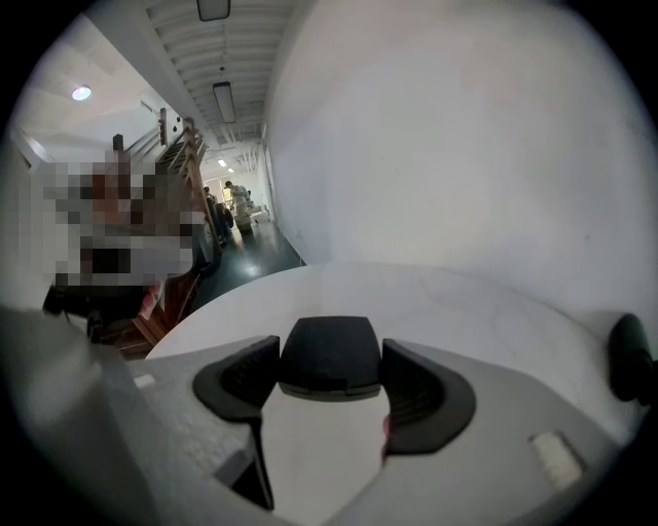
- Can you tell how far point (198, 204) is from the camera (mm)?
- Approx. 1726 mm.
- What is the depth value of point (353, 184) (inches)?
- Approx. 22.7 in.
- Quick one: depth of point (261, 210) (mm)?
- Approx. 3523 mm.
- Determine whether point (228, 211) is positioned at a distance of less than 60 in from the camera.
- No.
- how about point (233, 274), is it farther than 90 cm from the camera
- Yes.
